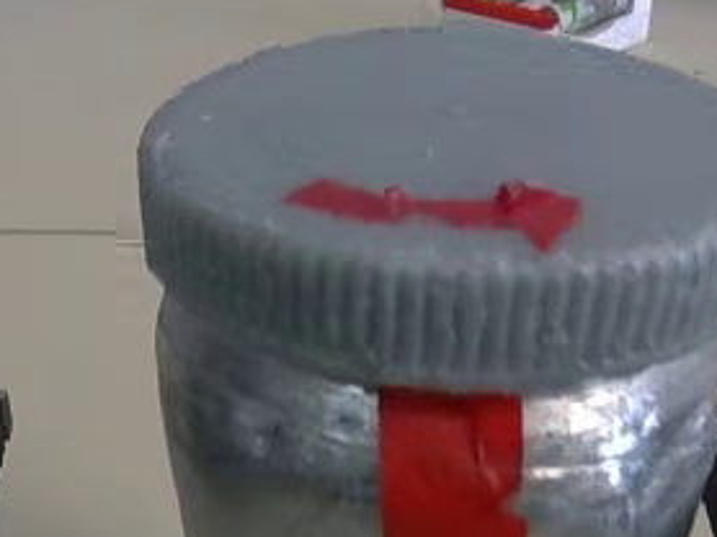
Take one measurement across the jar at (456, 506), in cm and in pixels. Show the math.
Real size ~ 3.7 cm
Endpoints: (181, 506), (695, 506)
Apparent size = 695 - 181 = 514 px
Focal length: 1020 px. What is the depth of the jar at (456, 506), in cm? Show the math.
Distance from the camera = focal length * real size / apparent size = 1020 * 3.7 / 514 = 7.3 cm
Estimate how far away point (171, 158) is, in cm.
6.9
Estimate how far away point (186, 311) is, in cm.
6.9
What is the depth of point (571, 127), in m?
0.07
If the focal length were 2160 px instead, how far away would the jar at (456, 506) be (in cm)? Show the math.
Distance from the camera = focal length * real size / apparent size = 2160 * 3.7 / 514 = 15.5 cm
